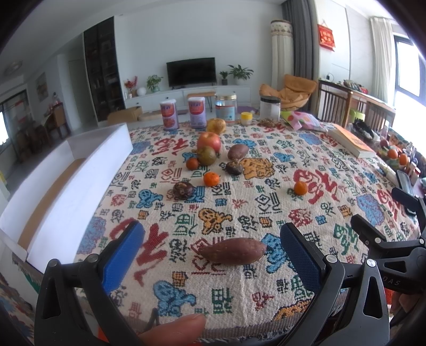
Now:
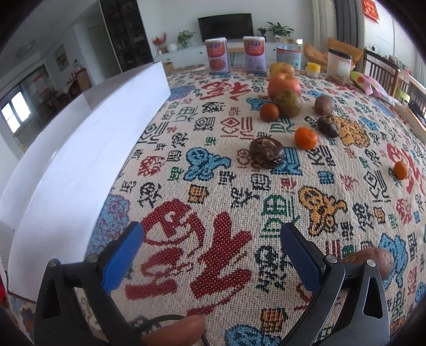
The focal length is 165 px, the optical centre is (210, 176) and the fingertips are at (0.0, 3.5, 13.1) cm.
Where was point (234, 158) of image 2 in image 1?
[165, 195]
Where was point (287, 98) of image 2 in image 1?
[203, 153]
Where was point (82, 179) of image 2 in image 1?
[75, 208]
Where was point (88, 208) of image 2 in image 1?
[79, 225]
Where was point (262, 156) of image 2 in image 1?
[178, 193]
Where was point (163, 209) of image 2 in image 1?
[124, 223]
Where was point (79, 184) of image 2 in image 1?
[73, 211]
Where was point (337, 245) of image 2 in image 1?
[221, 239]
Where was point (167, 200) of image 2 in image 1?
[126, 218]
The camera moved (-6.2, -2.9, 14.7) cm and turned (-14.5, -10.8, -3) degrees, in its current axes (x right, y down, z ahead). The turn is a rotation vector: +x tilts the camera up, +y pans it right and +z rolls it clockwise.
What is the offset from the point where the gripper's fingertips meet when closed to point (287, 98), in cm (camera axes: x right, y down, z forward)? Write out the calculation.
In image 1: (203, 153)
Lens distortion: too large to triangulate
Depth by eye ~ 22.0 cm
Right of the camera ~ 12.1 cm
Down from the camera ~ -12.3 cm
Offset = (right, down, depth) - fingertips = (12.1, -12.3, 22.0) - (0.0, 3.5, 13.1) = (12.1, -15.8, 8.9) cm
If I closed now, would that point be between the fingertips? no
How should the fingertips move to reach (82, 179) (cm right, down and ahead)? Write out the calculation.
In image 1: (75, 208)
Lens distortion: too large to triangulate
Depth by eye ~ 15.5 cm
Right of the camera ~ -15.7 cm
Down from the camera ~ 0.4 cm
Offset = (right, down, depth) - fingertips = (-15.7, 0.4, 15.5) - (0.0, 3.5, 13.1) = (-15.7, -3.1, 2.4) cm
If I closed now, would that point be between the fingertips? no
